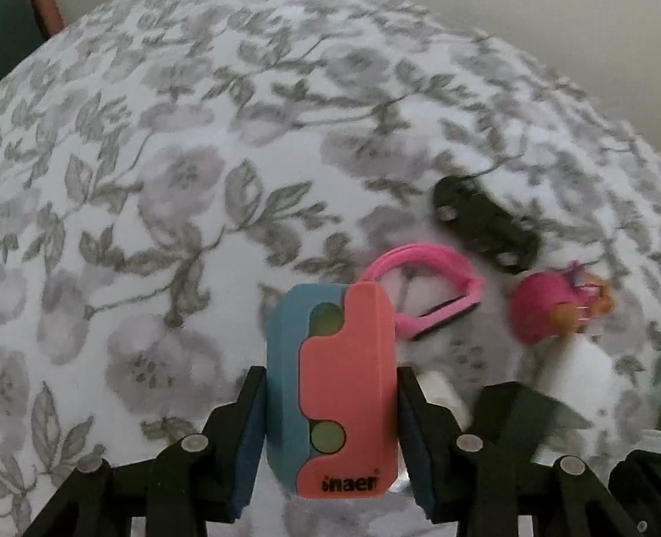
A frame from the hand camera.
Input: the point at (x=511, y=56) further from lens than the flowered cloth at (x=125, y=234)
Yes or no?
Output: yes
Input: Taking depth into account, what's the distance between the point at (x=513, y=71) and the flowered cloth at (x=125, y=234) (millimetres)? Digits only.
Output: 400
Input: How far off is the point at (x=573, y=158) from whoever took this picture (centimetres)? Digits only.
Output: 25.7
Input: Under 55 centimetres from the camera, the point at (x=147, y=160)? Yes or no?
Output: yes
